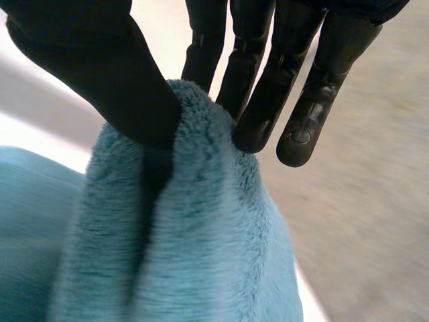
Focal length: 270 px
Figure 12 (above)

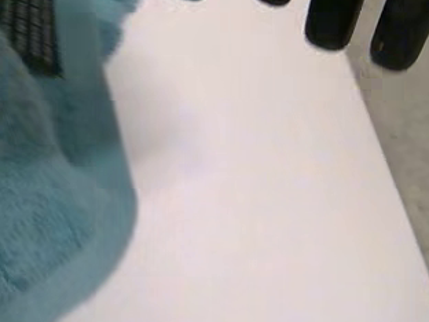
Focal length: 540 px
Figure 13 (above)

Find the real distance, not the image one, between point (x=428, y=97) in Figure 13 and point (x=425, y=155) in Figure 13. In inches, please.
2.7
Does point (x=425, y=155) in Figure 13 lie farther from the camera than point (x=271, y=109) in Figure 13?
Yep.
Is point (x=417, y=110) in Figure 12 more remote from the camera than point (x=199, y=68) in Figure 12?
Yep.
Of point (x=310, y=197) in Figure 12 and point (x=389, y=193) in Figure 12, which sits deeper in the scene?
point (x=310, y=197) in Figure 12
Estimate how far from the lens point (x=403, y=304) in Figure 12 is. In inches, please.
19.0
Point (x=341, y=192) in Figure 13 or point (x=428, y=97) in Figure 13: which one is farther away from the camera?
point (x=428, y=97) in Figure 13
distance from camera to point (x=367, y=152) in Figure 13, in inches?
25.0
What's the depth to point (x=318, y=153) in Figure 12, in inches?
26.5
